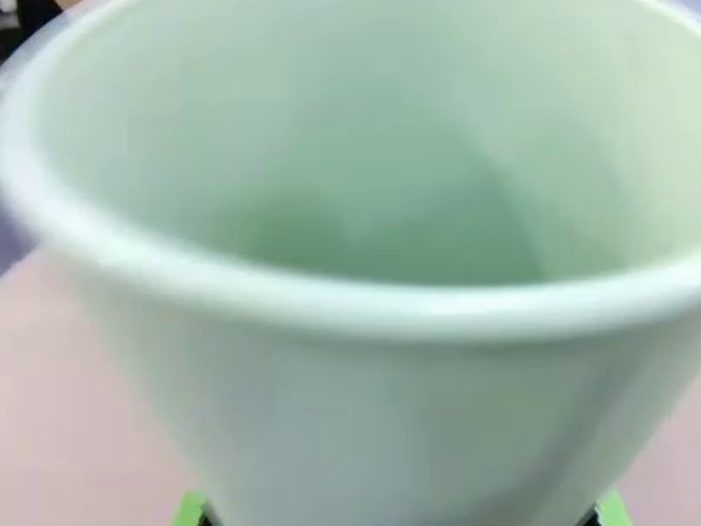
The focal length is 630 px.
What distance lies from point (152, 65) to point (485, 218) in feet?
0.190

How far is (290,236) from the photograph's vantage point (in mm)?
106

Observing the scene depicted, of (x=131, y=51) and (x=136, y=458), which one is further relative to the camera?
(x=136, y=458)

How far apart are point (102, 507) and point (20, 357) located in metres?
0.084

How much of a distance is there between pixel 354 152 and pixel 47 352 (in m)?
0.199

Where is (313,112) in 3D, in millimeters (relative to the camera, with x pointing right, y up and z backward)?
(-6, 23, -93)

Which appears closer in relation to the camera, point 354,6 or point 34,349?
point 354,6

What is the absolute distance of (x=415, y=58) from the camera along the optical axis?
0.088 meters

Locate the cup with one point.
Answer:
[400,296]

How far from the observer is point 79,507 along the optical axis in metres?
0.191

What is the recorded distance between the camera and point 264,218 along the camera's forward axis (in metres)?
0.101

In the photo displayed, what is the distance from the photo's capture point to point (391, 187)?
103 millimetres

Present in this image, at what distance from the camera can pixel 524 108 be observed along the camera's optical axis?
8.9 cm

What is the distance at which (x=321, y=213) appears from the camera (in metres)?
0.106

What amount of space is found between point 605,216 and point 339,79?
0.145ft

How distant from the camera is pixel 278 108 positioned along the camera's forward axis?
9.2 centimetres

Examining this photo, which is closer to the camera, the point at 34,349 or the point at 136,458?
the point at 136,458

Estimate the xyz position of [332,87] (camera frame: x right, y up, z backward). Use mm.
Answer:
(-3, 26, -91)
